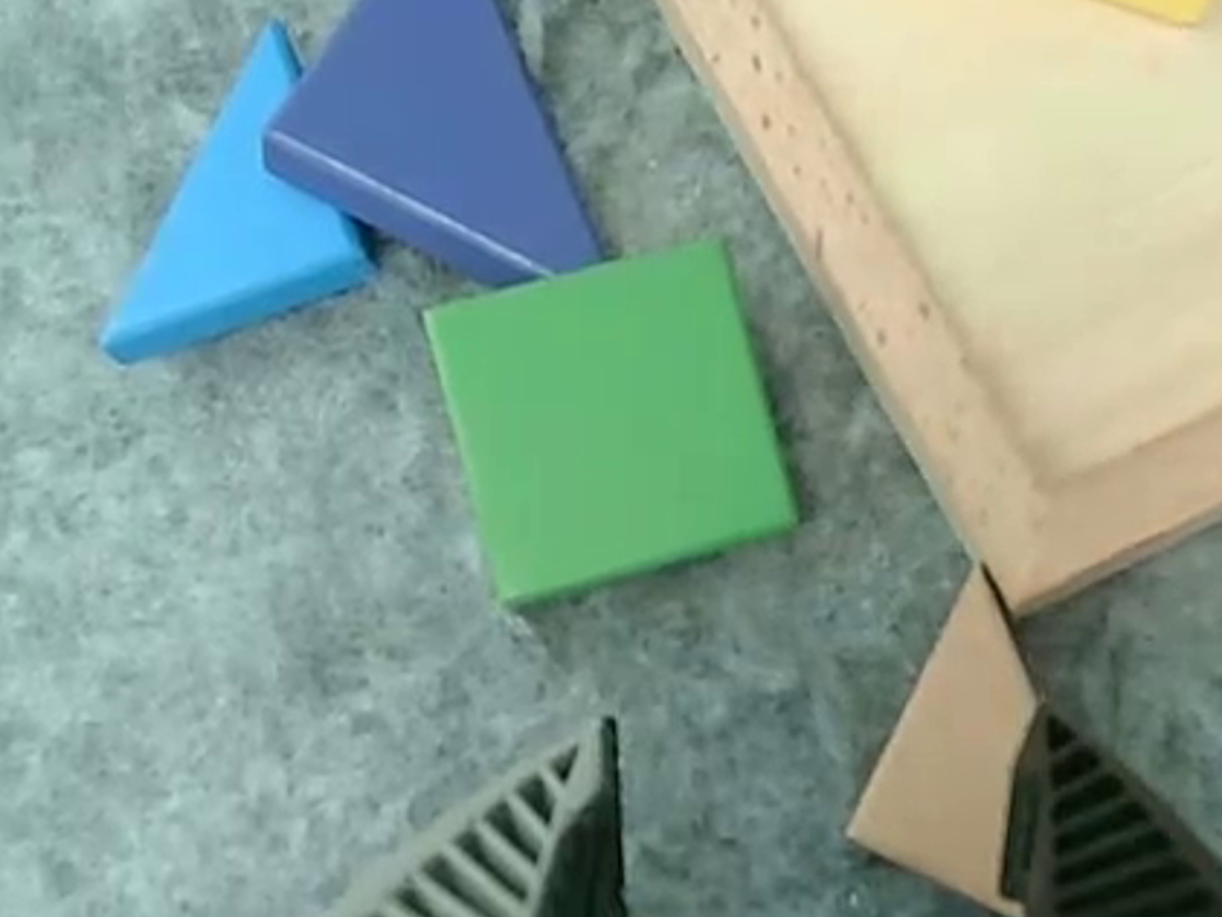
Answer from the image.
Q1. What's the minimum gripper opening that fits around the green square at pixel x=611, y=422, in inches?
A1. 1.2 in

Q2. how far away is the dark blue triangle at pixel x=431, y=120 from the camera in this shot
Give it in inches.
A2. 5.7 in

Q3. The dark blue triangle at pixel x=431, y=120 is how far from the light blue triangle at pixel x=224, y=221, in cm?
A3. 2.6 cm

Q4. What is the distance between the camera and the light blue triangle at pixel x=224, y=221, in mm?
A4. 148 mm

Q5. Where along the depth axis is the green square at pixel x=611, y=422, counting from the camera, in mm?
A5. 131 mm

